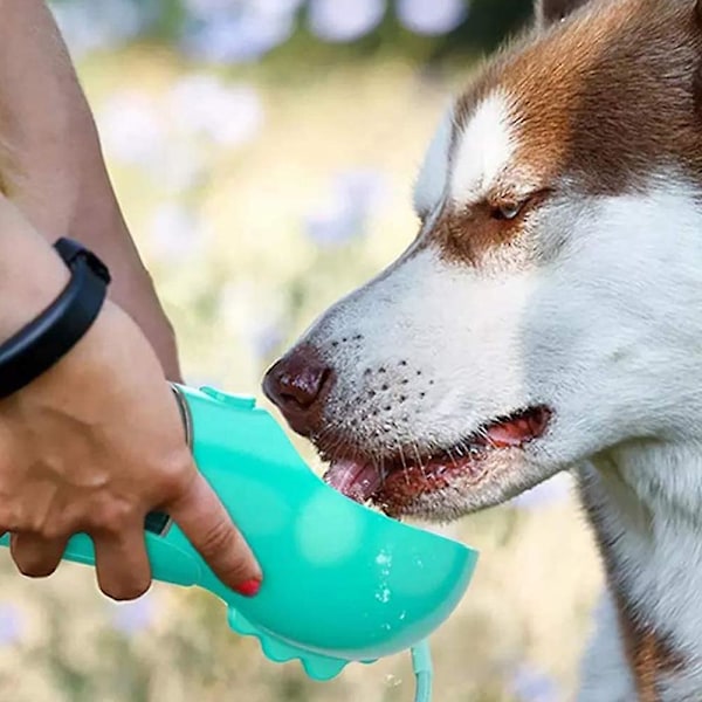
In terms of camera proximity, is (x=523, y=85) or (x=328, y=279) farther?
(x=328, y=279)

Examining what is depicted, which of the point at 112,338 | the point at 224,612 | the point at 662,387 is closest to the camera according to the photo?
the point at 112,338

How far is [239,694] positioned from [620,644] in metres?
1.26

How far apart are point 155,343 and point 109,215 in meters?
0.22

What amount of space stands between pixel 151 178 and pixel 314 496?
2.33 m

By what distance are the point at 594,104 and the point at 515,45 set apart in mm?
268

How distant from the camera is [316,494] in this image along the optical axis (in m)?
1.71

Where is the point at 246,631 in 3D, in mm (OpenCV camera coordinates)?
(-113, 302, 1777)

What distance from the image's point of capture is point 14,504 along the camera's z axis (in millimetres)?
1479

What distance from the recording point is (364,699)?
11.0 feet

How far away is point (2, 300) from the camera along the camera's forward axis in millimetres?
1456

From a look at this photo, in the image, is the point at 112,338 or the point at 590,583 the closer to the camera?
the point at 112,338

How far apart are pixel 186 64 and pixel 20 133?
1684 mm

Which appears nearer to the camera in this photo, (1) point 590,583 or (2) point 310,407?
(2) point 310,407

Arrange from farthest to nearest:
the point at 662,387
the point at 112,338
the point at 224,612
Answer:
the point at 224,612
the point at 662,387
the point at 112,338

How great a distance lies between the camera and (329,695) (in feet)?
11.0

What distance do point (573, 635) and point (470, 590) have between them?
9.3 inches

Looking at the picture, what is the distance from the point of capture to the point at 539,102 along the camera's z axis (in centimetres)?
204

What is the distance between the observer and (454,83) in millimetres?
3803

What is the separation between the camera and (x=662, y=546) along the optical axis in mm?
2162

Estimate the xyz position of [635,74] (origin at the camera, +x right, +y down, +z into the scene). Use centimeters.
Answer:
(35, -34, 204)

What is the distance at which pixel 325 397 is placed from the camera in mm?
1984

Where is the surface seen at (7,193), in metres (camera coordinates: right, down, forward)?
(-0.48, -0.22, 2.30)
